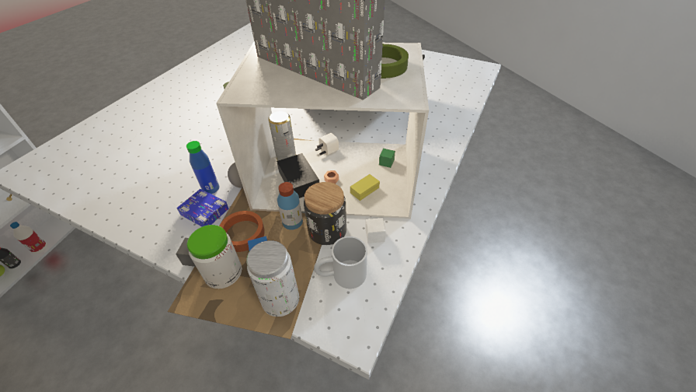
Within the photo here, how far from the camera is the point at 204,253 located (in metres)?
0.622

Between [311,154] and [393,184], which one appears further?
[311,154]

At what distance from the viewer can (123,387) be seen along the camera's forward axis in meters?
1.340

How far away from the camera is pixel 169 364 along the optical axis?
1.395 m

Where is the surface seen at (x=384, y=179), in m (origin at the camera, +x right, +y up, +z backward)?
(0.091, 0.042, -0.902)

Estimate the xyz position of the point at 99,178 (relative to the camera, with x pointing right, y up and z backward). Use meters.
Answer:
(-0.644, 0.045, -0.932)

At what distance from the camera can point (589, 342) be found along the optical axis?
142.4 cm

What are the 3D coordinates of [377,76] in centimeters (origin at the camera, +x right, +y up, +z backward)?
(5.3, 21.2, -63.9)

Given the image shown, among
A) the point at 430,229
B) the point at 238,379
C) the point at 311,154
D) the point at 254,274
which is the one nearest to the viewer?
the point at 254,274

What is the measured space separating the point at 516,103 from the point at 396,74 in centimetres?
228.3

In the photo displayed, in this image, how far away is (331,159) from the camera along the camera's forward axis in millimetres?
959

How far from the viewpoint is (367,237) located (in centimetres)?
77.7

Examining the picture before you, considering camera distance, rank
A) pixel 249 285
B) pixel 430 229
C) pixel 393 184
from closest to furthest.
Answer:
1. pixel 249 285
2. pixel 430 229
3. pixel 393 184

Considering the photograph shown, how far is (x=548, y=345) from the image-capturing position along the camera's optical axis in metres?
1.419

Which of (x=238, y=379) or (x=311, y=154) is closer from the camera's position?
(x=311, y=154)

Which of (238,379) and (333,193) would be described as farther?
(238,379)

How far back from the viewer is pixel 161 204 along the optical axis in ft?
2.840

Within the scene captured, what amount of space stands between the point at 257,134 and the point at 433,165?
1.491ft

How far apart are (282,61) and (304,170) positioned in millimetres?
260

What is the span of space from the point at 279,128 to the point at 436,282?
43.10 inches

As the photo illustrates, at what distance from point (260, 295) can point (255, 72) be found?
42.7 cm

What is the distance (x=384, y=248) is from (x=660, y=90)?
2271mm

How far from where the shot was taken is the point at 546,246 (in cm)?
174.6
